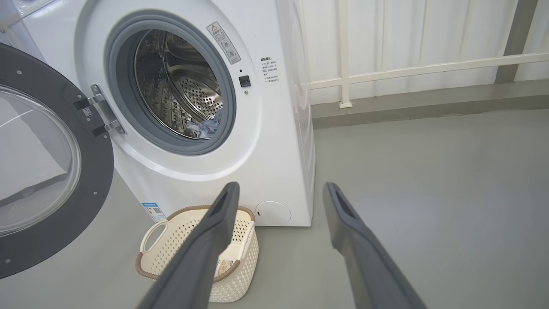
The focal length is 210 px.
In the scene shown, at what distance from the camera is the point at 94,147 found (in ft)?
1.66

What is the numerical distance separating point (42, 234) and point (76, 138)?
0.704 ft

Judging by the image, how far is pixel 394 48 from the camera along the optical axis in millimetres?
1082

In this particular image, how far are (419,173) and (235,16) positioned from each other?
776 millimetres

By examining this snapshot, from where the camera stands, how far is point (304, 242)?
60.4 cm

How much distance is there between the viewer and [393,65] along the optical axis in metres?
1.12

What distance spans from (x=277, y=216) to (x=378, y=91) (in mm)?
1051

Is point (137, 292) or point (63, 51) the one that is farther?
point (137, 292)

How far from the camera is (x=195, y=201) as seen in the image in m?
0.65

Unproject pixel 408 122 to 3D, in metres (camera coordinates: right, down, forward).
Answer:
(0.718, -0.167, 1.111)

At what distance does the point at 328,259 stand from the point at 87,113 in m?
0.70

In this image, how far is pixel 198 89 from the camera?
796 millimetres

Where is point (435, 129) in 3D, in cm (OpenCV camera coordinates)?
(77.6, -12.0, 99.9)

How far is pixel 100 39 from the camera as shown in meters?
0.44

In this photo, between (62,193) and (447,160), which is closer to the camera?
(62,193)

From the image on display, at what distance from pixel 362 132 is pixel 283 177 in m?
0.75

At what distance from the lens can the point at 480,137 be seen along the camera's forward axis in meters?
0.86

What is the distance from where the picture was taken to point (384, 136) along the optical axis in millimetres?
1038

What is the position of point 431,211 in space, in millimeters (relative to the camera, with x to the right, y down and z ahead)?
(461, 167, 606)

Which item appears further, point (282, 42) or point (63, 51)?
point (63, 51)

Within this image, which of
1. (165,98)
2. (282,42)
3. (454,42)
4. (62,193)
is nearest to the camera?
(282,42)

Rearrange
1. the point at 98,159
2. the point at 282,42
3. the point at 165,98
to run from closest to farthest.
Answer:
the point at 282,42
the point at 98,159
the point at 165,98

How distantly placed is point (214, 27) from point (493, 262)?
2.553 ft
